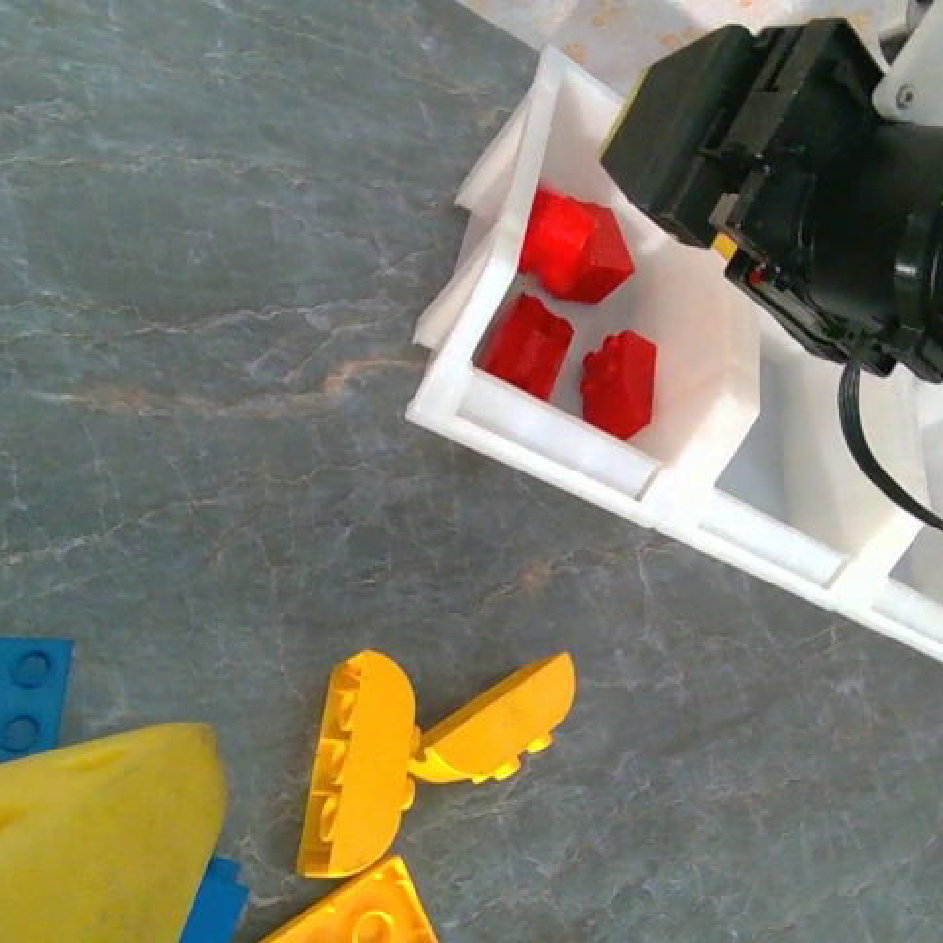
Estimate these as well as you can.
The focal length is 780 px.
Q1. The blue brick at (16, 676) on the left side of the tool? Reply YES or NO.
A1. YES.

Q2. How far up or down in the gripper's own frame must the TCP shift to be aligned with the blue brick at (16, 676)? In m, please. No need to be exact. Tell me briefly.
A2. Shift 0.06 m down.

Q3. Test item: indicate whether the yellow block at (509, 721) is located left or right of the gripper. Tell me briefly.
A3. Left, as far as I can tell.

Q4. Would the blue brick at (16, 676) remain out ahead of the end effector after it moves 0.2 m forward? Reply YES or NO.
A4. NO.

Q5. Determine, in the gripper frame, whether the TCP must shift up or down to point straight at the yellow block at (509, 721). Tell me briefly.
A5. Move the gripper down.

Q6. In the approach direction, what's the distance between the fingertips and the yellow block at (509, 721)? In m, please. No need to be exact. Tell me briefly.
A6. 0.13 m.

